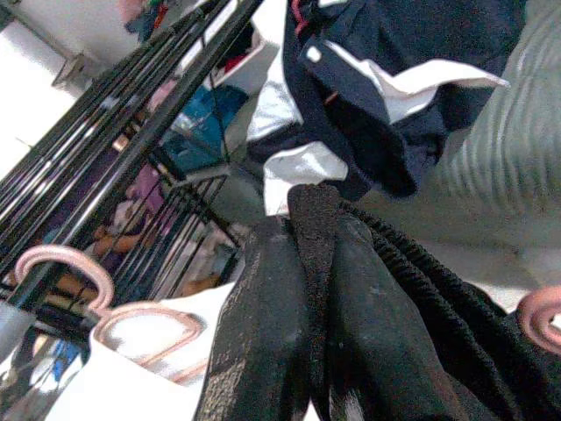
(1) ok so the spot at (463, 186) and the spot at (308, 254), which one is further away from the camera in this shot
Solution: the spot at (463, 186)
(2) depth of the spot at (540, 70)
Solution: 56.0 cm
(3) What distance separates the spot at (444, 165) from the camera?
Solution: 56.7 cm
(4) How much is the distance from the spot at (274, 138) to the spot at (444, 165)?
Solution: 28.7 cm
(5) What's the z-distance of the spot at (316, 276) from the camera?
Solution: 6.5 cm
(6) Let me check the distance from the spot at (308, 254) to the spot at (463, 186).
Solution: 57.1 cm
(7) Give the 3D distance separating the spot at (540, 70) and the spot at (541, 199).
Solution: 21.5 cm
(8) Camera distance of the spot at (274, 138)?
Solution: 47.1 cm
